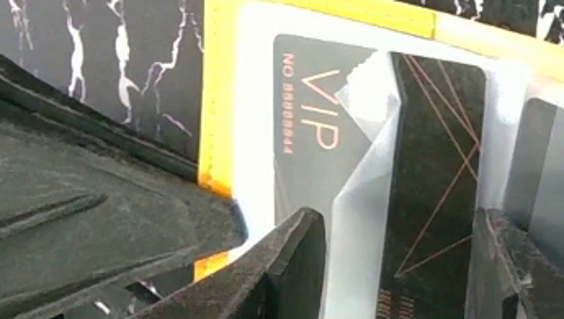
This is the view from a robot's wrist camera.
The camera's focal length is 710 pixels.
Measured in 3D, the distance from point [134, 296] to point [484, 97] is 8 inches.
Point [484, 97] is at a depth of 5 inches.
Comparing how far point [504, 257] and point [174, 249] are from the camera, the nearer is point [504, 257].
Between point [228, 229] and point [134, 296], the one that comes first in depth is point [228, 229].
The estimated depth of point [195, 242] from the camera is 7 inches.
Measured from the camera, point [224, 202] is 7 inches away.
